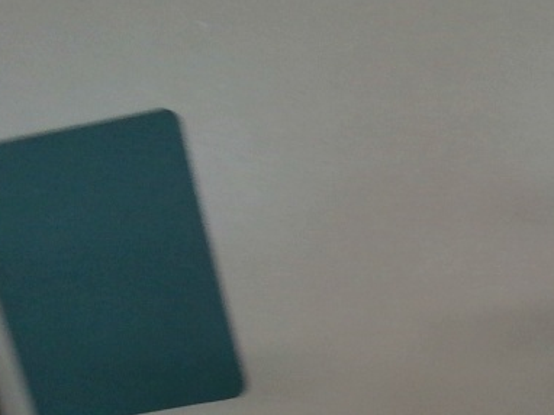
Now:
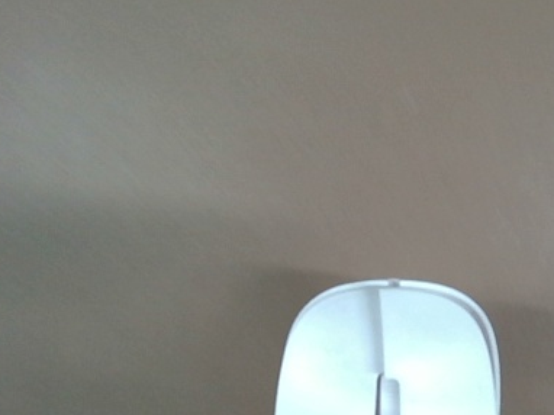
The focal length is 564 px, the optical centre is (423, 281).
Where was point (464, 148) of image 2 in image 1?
out of view
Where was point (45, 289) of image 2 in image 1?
[508, 253]
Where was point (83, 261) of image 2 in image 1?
[523, 234]
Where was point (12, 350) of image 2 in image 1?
[498, 288]
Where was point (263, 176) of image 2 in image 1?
out of view
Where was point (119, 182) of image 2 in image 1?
[533, 189]
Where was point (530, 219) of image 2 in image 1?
out of view
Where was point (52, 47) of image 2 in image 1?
[486, 131]
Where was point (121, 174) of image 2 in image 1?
[533, 186]
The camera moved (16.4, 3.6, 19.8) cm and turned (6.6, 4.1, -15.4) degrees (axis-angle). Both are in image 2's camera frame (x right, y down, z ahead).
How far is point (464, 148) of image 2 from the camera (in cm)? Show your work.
In image 1: out of view, so can't triangulate
Depth by eye ~ 20.5 cm
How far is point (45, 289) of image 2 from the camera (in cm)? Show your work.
In image 1: (508, 253)
Lens distortion: small
With the camera's turn undone = (508, 253) rotated by (-6.6, -4.1, 15.4) degrees = (463, 335)
Disparity in x = 463 - 45 = 418 px
Pixels from centre = 463 - 423 = 40 px
Depth = (focal length * move right - pixels from centre * move ahead) / disparity = (564 * 16.4 - 40 * 19.8) / 418 = (9249.6 - 792) / 418 = 8457.6 / 418 = 20.2 cm
